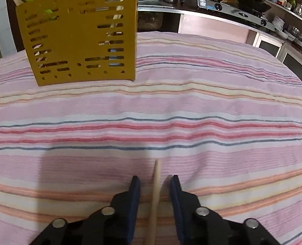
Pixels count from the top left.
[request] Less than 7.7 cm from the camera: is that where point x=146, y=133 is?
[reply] No.
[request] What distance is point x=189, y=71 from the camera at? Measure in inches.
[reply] 8.9 in.
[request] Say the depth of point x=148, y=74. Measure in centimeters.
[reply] 21.8 cm.
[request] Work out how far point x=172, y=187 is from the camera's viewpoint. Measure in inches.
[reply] 4.2 in.
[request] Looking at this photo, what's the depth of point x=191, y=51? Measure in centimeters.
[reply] 27.6 cm.
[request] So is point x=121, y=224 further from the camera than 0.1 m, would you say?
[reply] No.
